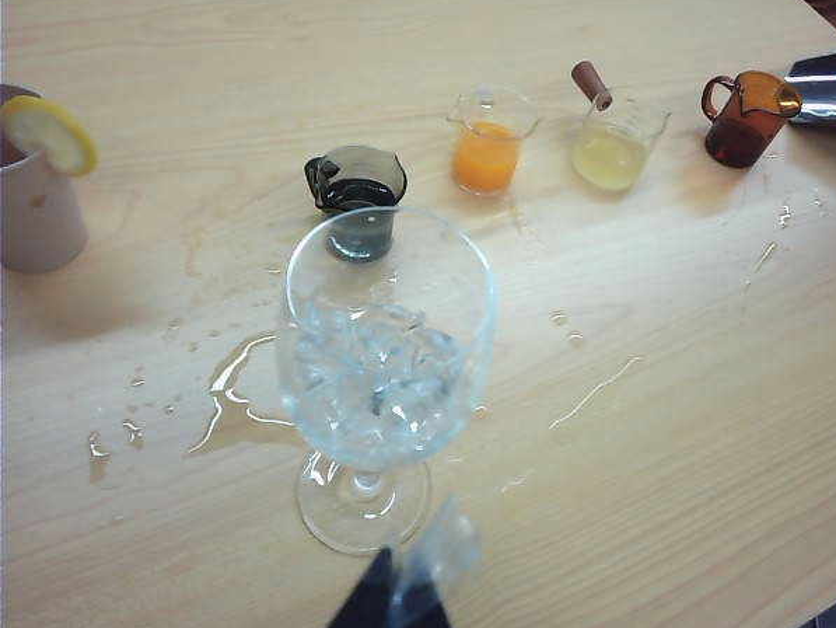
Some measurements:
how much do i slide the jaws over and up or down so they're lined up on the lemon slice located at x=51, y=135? 20.5 cm left / 0.3 cm up
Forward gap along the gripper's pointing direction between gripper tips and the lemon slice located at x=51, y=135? 26.9 cm
